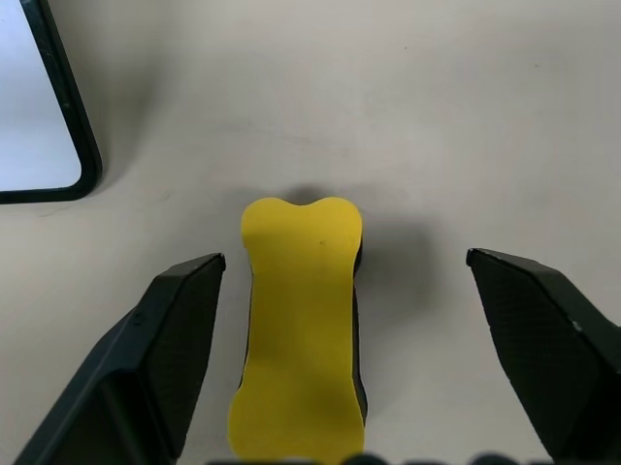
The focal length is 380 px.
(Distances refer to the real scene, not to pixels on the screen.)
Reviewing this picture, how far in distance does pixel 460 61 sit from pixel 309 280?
0.102m

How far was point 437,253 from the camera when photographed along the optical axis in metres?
0.127

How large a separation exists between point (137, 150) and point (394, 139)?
0.300ft

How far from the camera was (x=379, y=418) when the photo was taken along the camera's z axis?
0.369 ft

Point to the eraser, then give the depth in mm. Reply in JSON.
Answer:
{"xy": [302, 325], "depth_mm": 101}

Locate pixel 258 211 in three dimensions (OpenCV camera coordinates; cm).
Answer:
(-1.4, -0.6, 11.0)

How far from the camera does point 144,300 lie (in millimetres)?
70

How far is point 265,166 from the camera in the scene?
0.134m

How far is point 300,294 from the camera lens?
0.103 meters

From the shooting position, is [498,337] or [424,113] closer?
[498,337]

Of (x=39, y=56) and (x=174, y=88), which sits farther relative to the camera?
(x=174, y=88)

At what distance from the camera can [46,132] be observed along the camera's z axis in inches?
4.70

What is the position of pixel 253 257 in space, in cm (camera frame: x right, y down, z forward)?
(-1.5, 0.7, 10.7)

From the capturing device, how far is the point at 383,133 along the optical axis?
0.446 ft

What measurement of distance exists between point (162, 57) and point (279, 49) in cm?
4.2

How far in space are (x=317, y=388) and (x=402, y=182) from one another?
7.4cm

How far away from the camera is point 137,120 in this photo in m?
0.134

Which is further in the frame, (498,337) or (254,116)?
(254,116)
